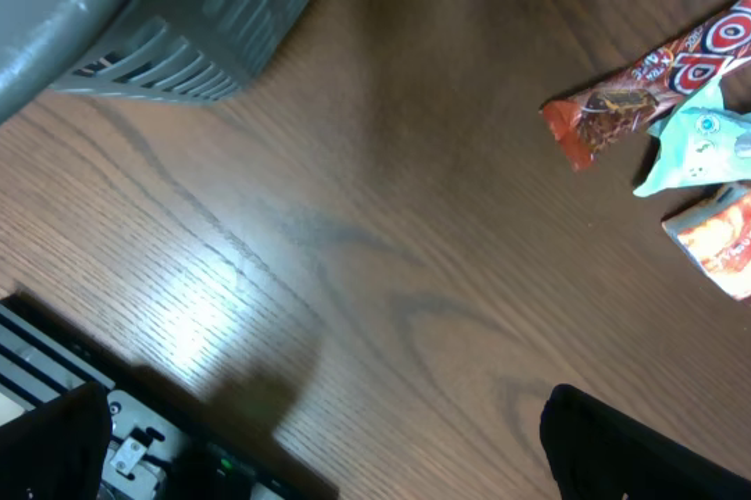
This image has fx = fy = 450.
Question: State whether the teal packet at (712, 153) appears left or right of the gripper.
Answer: right

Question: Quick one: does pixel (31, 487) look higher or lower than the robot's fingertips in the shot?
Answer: lower

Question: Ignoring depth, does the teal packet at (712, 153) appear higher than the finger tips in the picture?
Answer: yes

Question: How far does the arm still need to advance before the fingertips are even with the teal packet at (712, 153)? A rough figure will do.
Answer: about 21 cm

